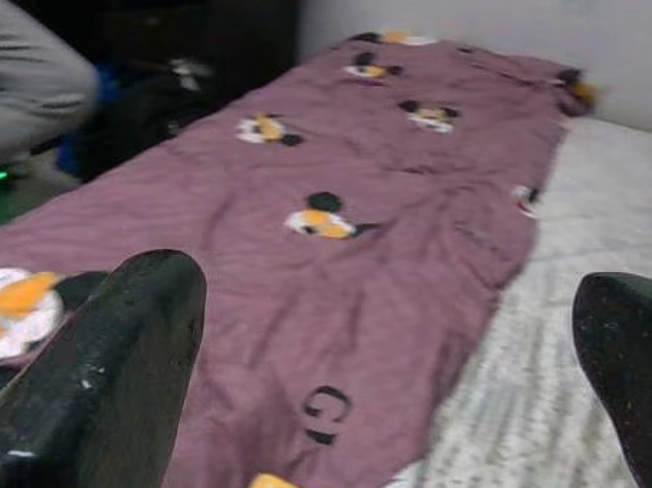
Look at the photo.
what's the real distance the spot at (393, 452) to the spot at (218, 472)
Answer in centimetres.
14.7 centimetres.
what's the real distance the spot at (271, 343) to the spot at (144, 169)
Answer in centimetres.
45.2 centimetres.
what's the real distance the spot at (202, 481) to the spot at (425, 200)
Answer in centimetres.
54.4 centimetres.
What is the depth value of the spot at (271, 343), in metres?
0.594 metres.
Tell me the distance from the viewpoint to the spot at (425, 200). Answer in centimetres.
86.4 centimetres.
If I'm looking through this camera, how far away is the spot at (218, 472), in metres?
0.444 metres.
